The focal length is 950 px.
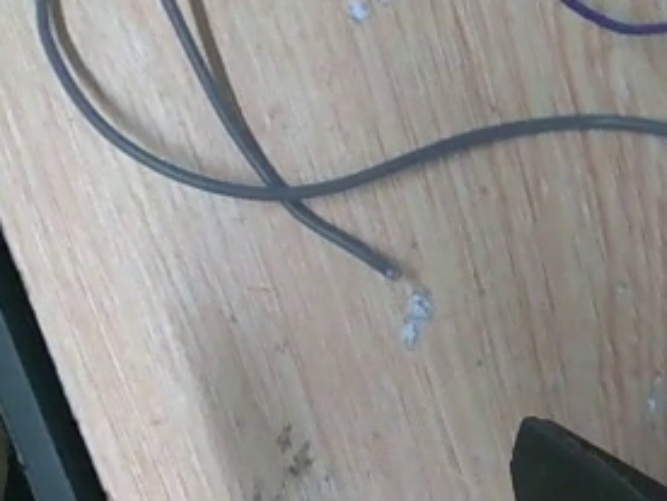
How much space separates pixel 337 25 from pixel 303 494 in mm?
97

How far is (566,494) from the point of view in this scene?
126 millimetres

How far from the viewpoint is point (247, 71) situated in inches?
7.80

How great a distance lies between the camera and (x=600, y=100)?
18.7cm

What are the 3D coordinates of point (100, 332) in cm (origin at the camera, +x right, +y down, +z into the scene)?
(-5.1, 1.8, 20.4)

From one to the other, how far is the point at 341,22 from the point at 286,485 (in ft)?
0.31

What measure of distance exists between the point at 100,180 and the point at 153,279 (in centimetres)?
2.4

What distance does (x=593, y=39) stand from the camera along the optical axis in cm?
18.7

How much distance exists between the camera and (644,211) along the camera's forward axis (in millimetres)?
186

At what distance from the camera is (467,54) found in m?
0.19

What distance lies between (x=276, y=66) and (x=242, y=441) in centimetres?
7.8

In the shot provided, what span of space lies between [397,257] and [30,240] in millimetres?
81

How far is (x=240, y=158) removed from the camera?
0.20m

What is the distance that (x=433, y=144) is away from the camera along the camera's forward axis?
0.623 ft

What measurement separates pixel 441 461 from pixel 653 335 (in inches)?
1.90

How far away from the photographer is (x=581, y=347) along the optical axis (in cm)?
18.8

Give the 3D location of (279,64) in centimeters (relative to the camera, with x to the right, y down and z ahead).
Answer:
(-1.1, -3.8, 19.7)

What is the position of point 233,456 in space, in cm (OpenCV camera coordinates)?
(-2.1, 4.4, 20.0)
